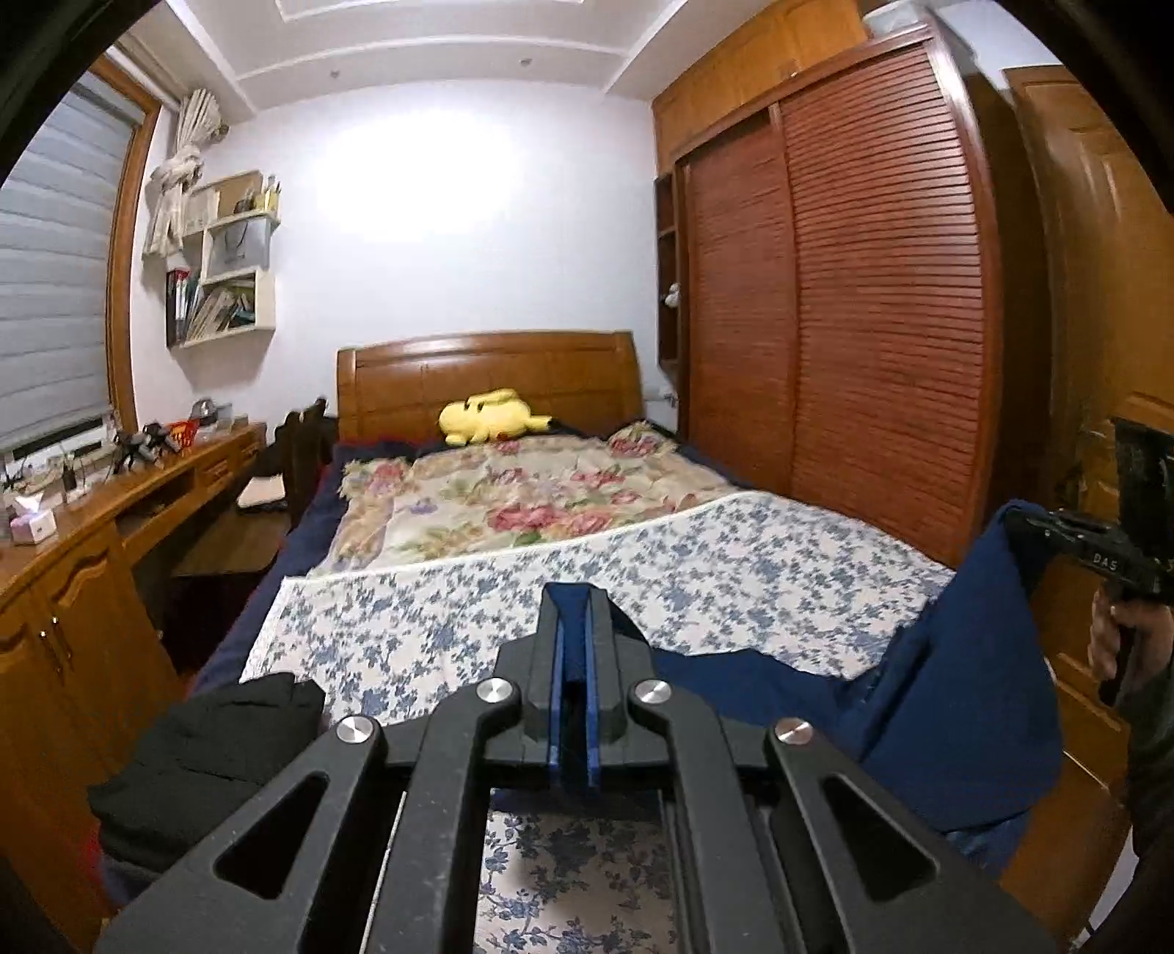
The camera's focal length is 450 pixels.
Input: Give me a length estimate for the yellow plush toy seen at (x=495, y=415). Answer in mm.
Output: ~383 millimetres
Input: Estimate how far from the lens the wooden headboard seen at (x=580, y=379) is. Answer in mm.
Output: ~2071 millimetres
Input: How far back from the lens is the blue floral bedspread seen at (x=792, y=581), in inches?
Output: ~32.8 inches
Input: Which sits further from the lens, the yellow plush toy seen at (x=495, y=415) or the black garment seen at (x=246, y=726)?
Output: The yellow plush toy
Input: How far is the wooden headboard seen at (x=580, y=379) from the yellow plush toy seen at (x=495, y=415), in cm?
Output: ~48.4 centimetres
